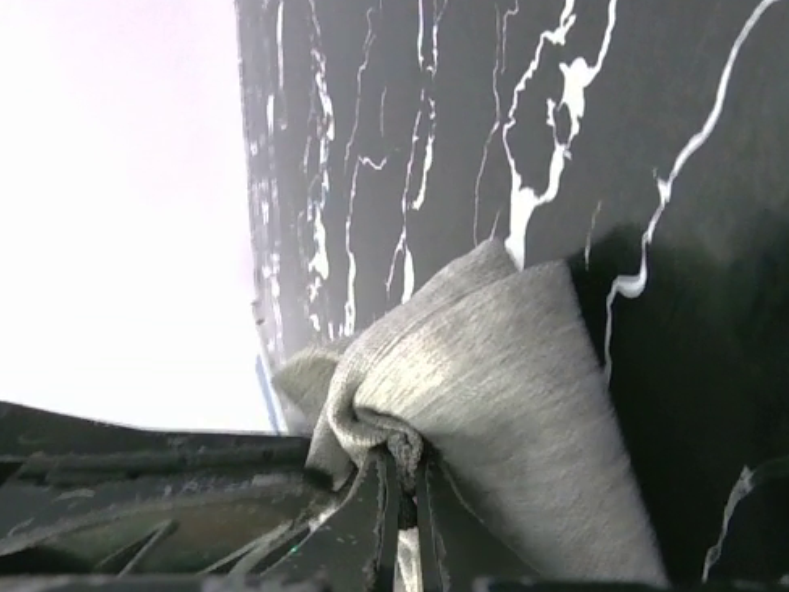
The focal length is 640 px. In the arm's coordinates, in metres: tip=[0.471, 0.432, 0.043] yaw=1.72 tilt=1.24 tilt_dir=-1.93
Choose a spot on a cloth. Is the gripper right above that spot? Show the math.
Cloth: at (480, 367)
Going straight down, the gripper lands at: (409, 453)
Gap right in the picture ≈ 0.031 m
Gap up in the picture ≈ 0.033 m
Picture right, in the arm's axes = (cos(yaw), sin(yaw)) = (cos(1.72), sin(1.72)) = (-0.149, 0.989)
Picture up, in the arm's axes = (-sin(yaw), cos(yaw)) = (-0.989, -0.149)
Move = gap right × picture right + gap up × picture up = 0.031 × (-0.149, 0.989) + 0.033 × (-0.989, -0.149) = (-0.037, 0.026) m
Target = tip + move = (0.471, 0.432) + (-0.037, 0.026) = (0.434, 0.458) m
Distance to move = √((-0.037)² + 0.026²) = 0.045 m
Lined up (within 0.02 m)? 0.045 ≥ 0.02, so no
